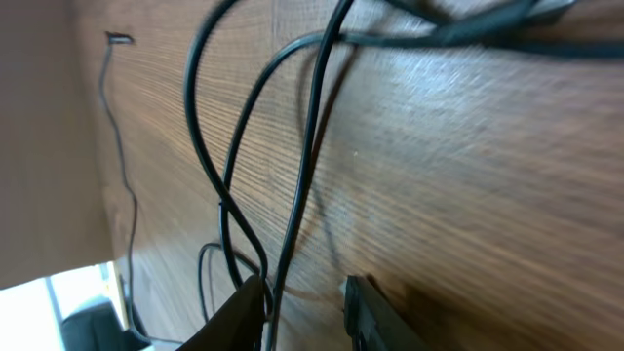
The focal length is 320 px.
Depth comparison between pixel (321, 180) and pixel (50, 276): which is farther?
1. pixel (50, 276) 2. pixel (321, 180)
1
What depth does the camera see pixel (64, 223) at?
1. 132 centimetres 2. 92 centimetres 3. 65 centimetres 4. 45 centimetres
3
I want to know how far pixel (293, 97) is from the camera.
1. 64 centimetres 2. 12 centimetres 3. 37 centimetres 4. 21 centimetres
2
